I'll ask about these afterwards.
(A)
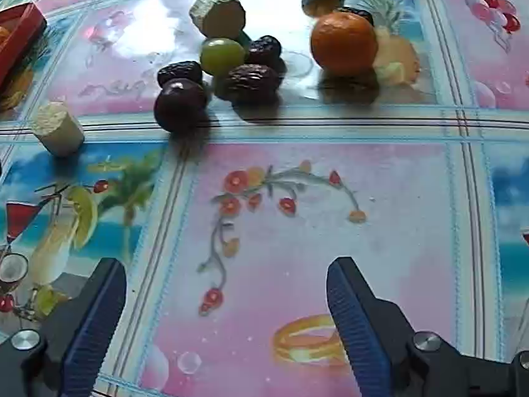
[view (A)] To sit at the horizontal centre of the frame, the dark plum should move right.
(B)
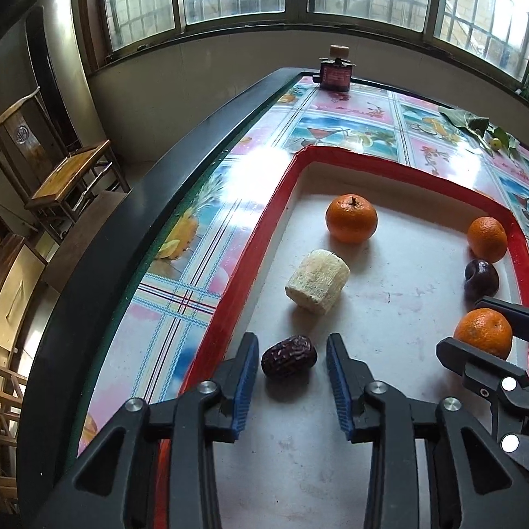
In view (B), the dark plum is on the right.
